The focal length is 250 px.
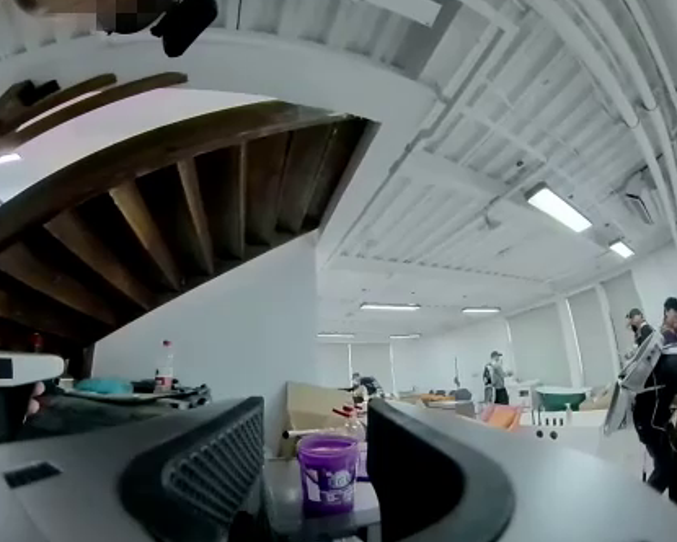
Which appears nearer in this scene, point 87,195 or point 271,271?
point 87,195

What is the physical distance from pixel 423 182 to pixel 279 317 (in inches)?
64.23

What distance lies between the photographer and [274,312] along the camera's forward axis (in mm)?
1945

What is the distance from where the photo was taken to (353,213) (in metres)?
1.92

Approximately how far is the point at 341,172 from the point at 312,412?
5.784 ft

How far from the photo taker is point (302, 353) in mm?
1935

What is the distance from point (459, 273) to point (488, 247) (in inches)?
29.61

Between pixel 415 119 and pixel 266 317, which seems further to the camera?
pixel 266 317

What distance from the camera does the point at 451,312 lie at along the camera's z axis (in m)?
4.88

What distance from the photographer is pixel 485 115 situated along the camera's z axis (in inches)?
53.65

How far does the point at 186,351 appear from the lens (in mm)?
1553

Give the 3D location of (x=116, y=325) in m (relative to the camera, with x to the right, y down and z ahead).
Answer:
(-1.601, 0.389, 1.360)

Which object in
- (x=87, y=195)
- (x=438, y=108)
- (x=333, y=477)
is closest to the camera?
(x=333, y=477)

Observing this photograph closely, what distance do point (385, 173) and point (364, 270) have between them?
5.706 ft

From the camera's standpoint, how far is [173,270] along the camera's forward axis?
1461 mm

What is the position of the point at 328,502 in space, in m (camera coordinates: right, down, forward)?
(-0.010, 0.556, 0.460)

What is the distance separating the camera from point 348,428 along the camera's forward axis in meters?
1.22
